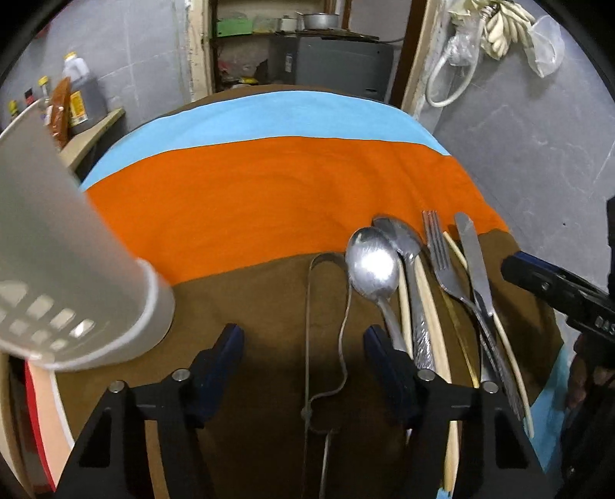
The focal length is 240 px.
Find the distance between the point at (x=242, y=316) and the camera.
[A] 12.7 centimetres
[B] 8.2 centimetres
A
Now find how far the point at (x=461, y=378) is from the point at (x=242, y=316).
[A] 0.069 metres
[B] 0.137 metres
B
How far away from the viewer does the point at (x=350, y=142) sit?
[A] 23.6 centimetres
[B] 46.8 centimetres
A
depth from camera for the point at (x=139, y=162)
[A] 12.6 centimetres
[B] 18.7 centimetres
B
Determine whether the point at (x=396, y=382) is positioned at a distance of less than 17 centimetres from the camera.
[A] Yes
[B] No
A
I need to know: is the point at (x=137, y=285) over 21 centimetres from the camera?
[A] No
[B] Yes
A
